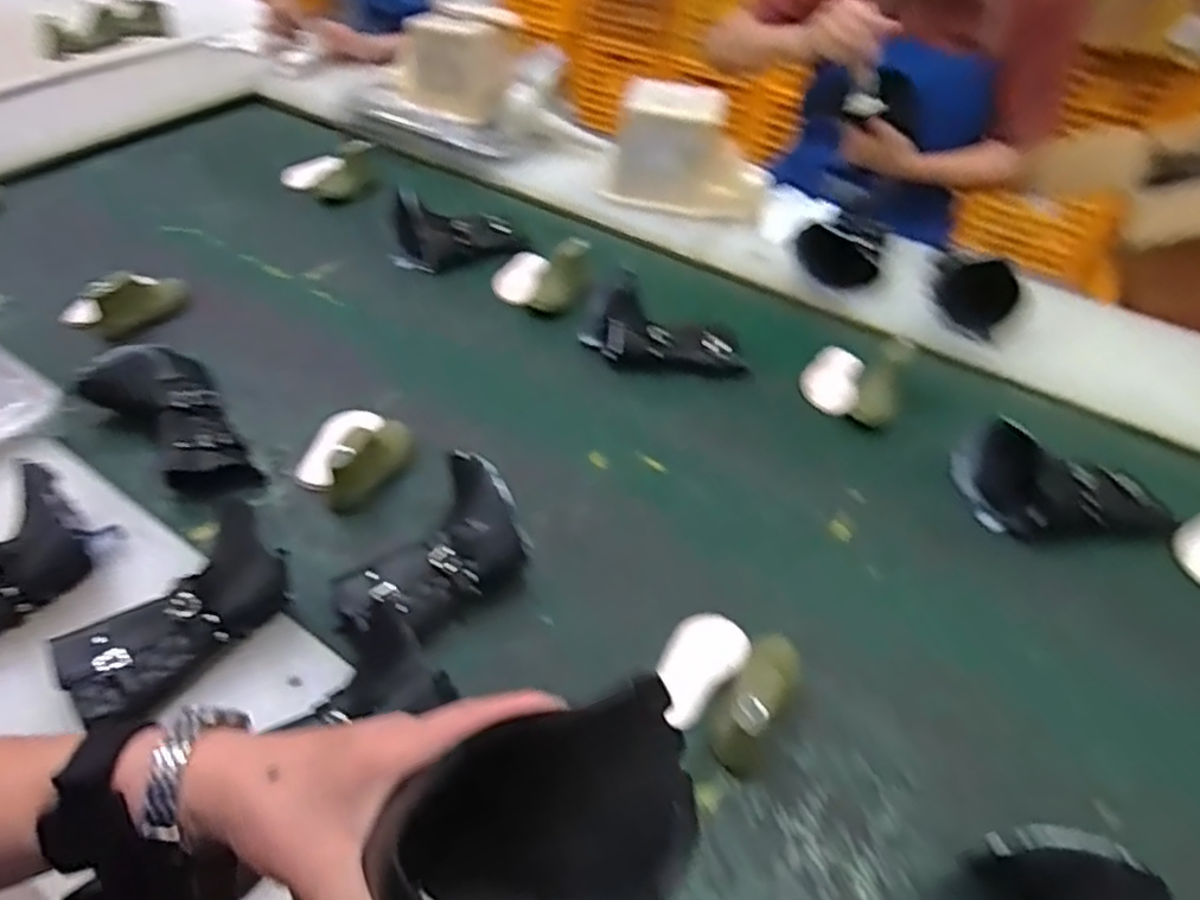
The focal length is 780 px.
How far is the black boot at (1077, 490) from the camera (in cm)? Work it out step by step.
Edges: (962, 439), (1169, 535)
Physical span ~ 25.4 cm
Span in the image = sqrt((1169 - 962)**2 + (535 - 439)**2) = 228 px
Distance from the camera = focal length * physical span / span in the image = 780 * 25.4 / 228 = 86.9 cm
